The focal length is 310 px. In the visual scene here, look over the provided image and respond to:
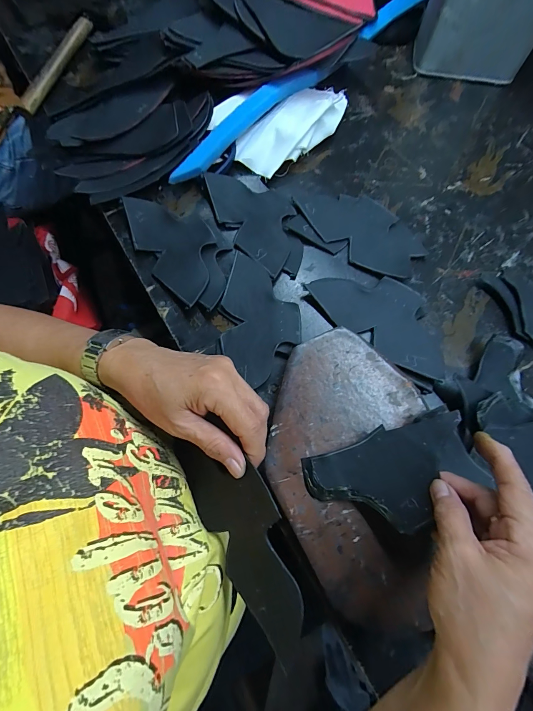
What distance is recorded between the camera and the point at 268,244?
1.292 feet

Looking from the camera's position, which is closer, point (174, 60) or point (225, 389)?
point (225, 389)

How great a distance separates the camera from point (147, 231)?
402 mm

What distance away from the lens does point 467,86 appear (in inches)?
18.78

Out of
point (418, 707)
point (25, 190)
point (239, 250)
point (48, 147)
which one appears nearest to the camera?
point (418, 707)

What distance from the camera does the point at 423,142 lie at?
1.485ft

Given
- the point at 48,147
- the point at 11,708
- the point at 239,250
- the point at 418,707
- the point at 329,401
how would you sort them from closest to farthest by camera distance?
the point at 11,708, the point at 418,707, the point at 329,401, the point at 239,250, the point at 48,147

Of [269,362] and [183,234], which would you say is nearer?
[269,362]

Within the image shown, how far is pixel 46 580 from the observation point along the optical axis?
14.9 centimetres

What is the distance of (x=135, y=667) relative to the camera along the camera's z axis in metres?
0.16

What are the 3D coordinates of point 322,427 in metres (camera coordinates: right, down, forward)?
(0.056, 0.073, 0.313)

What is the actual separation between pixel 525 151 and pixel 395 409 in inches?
17.05

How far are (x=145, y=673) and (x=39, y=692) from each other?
5.0cm

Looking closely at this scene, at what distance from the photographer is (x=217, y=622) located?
9.85 inches

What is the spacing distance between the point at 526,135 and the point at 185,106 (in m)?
0.50

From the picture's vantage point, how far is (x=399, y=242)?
1.300 ft

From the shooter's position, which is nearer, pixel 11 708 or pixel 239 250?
pixel 11 708

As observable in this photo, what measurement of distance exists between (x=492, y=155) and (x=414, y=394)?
0.39 meters

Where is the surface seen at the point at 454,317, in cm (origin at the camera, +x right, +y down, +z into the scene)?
(22.3, -4.5, 36.9)

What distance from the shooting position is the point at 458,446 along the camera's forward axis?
29.6 cm

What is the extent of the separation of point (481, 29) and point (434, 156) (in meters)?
0.17

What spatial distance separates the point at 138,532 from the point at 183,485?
0.238ft

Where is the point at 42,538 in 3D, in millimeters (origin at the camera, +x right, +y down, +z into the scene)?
(-112, 92, 156)
